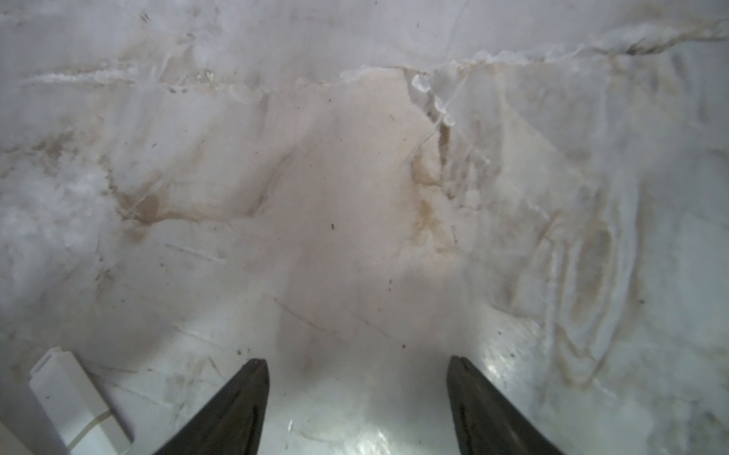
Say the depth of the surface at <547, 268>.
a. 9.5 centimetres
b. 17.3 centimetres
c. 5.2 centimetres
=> a. 9.5 centimetres
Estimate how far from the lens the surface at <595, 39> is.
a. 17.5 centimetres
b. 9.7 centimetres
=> b. 9.7 centimetres
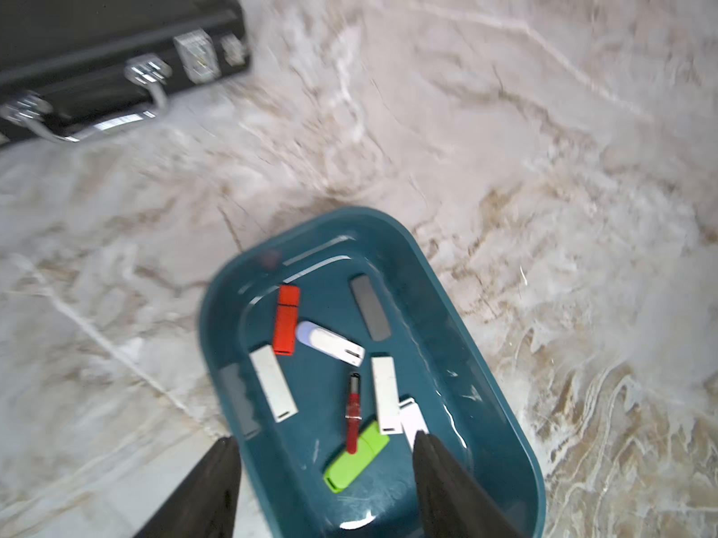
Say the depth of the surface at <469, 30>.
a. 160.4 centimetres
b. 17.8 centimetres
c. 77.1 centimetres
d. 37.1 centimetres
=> d. 37.1 centimetres
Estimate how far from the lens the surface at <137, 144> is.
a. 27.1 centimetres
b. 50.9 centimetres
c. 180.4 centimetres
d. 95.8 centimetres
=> a. 27.1 centimetres
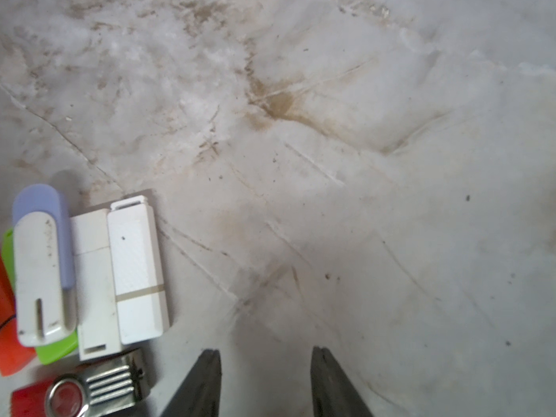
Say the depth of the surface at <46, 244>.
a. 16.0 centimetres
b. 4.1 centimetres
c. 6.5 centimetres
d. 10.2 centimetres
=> d. 10.2 centimetres
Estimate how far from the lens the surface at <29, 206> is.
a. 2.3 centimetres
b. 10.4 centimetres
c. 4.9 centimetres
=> b. 10.4 centimetres
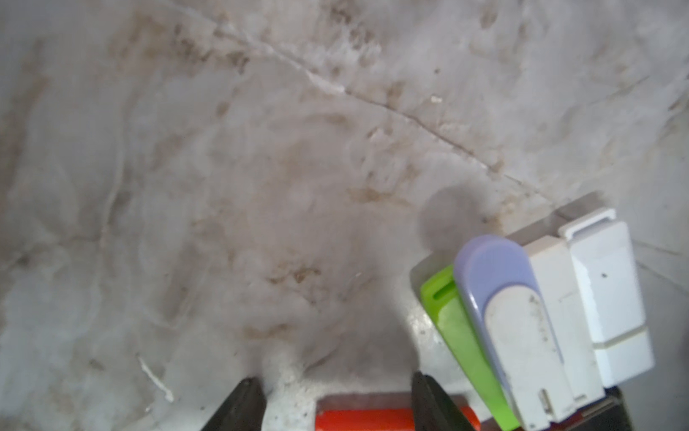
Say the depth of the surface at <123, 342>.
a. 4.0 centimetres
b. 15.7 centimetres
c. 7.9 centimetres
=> c. 7.9 centimetres
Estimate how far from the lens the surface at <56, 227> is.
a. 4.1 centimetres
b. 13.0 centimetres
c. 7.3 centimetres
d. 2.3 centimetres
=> c. 7.3 centimetres
